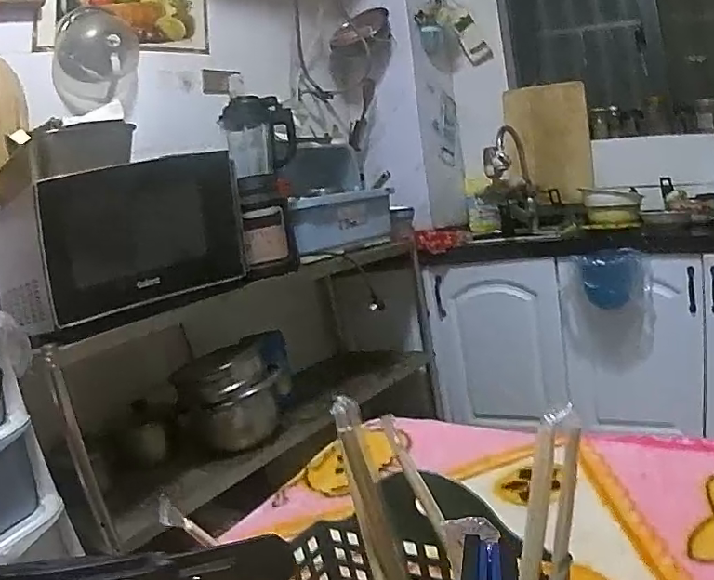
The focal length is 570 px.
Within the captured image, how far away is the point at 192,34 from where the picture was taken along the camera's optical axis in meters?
1.574

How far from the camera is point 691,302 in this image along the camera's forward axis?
1317 mm

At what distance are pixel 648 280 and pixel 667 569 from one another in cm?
117.3

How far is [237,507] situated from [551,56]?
2000 millimetres

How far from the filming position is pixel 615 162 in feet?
6.145

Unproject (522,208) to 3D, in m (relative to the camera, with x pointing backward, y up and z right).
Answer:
(-1.900, 0.291, 0.555)

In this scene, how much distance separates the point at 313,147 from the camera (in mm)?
1691

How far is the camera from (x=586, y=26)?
2.025 m

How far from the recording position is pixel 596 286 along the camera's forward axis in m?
1.400

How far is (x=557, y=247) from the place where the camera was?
4.976 feet

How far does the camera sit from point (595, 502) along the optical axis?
1.621 feet

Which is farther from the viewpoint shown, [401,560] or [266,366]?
[266,366]

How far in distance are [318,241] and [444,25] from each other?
44.63 inches

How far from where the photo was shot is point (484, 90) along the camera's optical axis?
213.6 centimetres

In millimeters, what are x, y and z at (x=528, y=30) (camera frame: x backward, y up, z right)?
(-2158, 1124, 642)

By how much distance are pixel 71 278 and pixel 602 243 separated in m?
1.267

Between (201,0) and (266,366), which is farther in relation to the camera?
(201,0)

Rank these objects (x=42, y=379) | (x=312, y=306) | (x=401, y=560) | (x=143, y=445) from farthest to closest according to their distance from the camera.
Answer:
(x=312, y=306), (x=143, y=445), (x=42, y=379), (x=401, y=560)

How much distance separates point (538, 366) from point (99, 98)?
56.81 inches

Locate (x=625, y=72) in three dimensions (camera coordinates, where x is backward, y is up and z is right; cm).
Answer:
(-193.0, 89.5, 96.3)

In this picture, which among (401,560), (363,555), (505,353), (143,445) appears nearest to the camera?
(401,560)

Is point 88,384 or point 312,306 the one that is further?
point 312,306

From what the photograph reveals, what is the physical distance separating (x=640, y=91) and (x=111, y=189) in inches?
71.96
